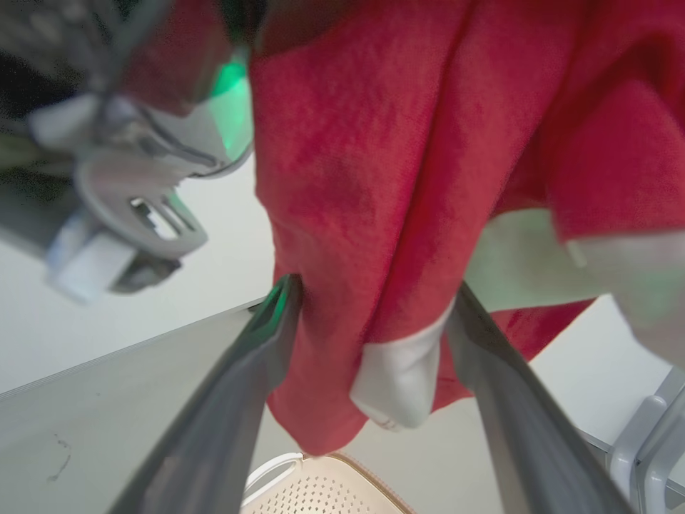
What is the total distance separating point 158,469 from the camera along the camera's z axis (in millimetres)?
56

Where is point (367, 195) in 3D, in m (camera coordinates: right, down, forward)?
(0.006, -0.014, 0.078)

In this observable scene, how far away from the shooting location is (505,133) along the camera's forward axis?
7.3 centimetres

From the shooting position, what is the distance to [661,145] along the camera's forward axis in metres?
0.060

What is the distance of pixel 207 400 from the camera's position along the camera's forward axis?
69mm

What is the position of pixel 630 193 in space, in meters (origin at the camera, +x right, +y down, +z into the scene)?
(0.054, -0.012, 0.062)

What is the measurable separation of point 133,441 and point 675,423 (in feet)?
3.386

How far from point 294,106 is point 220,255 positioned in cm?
82.7

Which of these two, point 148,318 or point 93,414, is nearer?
point 93,414

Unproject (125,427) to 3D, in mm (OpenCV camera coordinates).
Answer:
(-404, 317, 656)

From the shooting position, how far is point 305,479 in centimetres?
52.6

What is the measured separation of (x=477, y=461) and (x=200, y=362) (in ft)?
2.164

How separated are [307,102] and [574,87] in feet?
0.184

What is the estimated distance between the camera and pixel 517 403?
6.7 centimetres

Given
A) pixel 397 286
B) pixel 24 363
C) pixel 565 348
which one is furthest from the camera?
pixel 565 348

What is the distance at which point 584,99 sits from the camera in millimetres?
69

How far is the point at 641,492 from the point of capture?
63.5cm

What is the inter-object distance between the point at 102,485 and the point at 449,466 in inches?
24.76

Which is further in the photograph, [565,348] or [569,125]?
[565,348]

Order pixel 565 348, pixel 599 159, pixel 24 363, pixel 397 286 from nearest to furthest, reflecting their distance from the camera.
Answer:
pixel 599 159
pixel 397 286
pixel 24 363
pixel 565 348

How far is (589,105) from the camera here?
2.71 inches

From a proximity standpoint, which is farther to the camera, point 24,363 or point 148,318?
point 148,318

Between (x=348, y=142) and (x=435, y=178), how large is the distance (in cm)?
2.1
